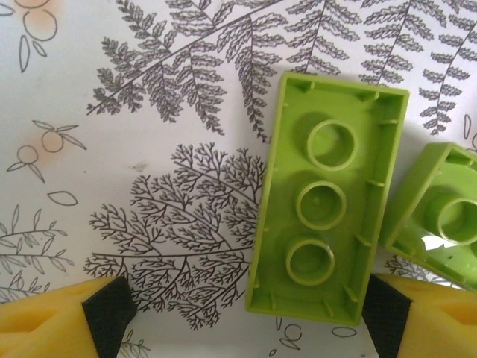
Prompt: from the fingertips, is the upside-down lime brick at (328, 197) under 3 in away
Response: Yes.

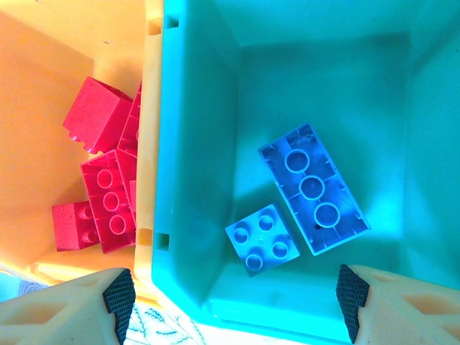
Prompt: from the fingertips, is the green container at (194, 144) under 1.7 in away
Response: No.

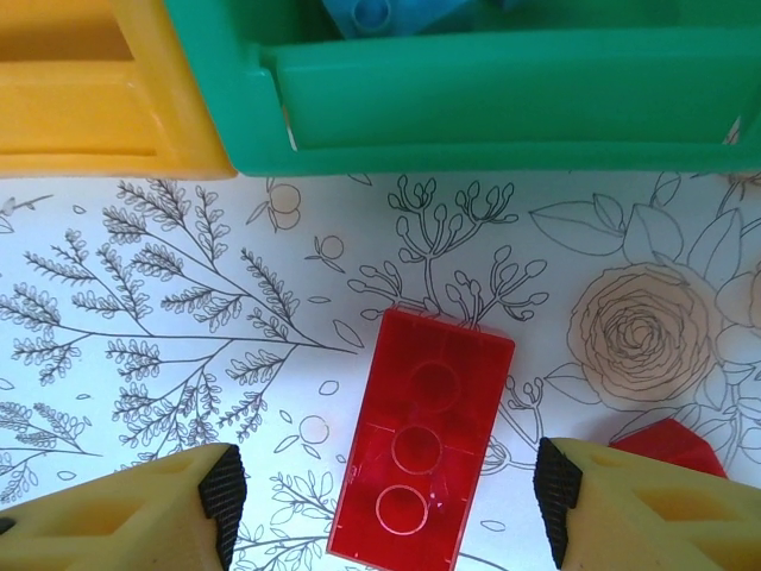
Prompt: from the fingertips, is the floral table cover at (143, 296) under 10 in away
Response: Yes.

